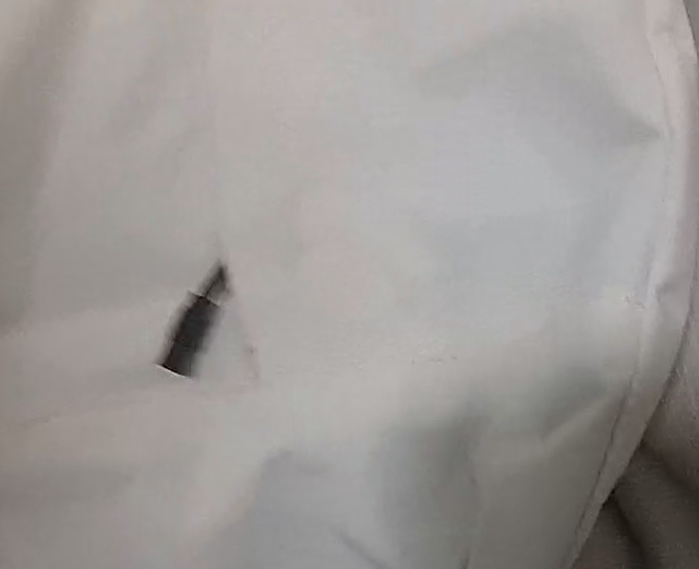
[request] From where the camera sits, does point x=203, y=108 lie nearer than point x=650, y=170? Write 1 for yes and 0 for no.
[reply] 0
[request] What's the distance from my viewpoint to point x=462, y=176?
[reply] Somewhere near 150mm.
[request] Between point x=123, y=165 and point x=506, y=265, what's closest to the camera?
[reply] Going with point x=506, y=265.
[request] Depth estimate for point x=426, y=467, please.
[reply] Its depth is about 131mm.
